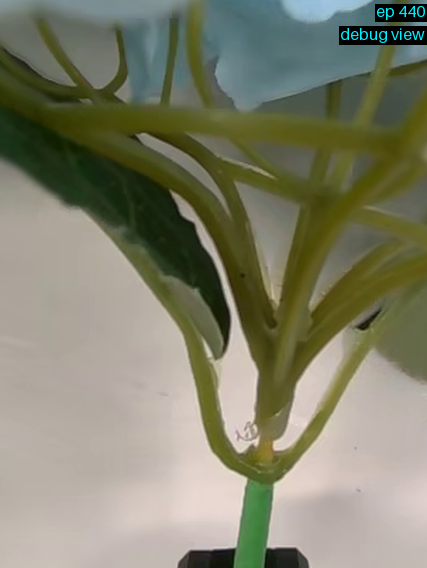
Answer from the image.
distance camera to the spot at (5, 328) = 11.8 cm
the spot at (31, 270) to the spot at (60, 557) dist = 7.4 cm
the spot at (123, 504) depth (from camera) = 13.2 cm
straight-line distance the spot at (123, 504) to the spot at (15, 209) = 7.3 cm
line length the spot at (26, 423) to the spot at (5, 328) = 2.3 cm
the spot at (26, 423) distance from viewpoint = 12.5 cm
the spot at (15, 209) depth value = 11.0 cm
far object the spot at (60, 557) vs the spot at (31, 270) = the spot at (60, 557)
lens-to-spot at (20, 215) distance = 11.1 cm
